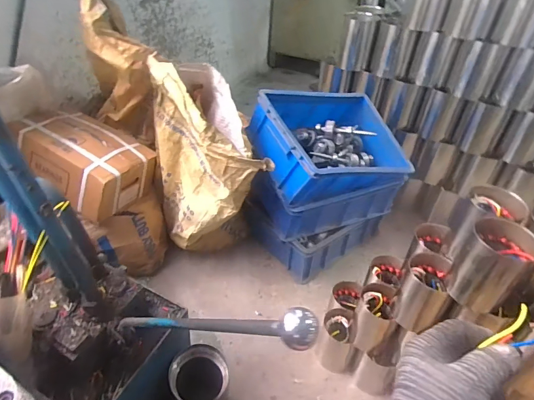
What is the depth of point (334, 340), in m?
0.862
